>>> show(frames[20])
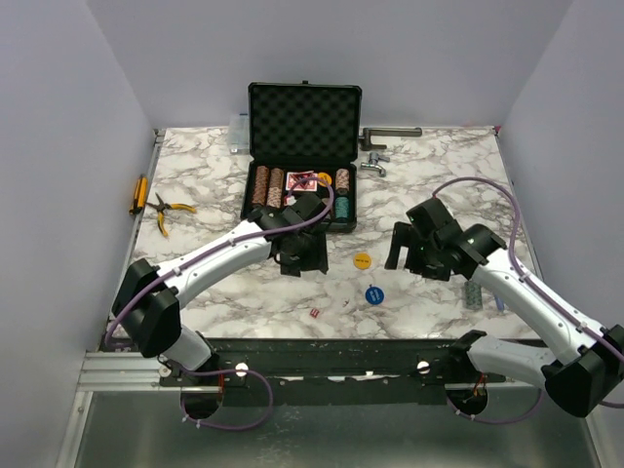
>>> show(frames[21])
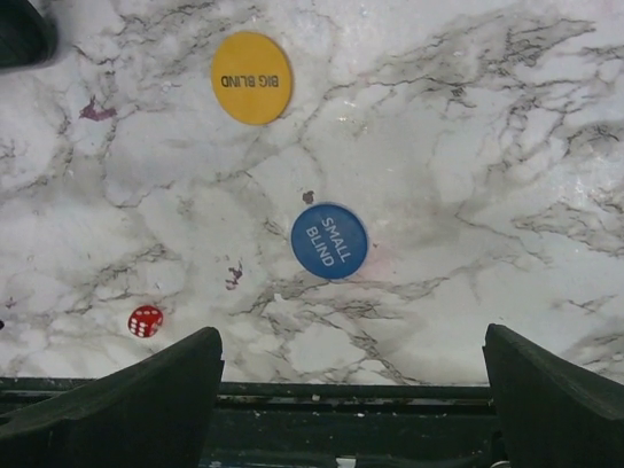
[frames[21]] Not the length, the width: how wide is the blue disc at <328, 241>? 0.049 meters.
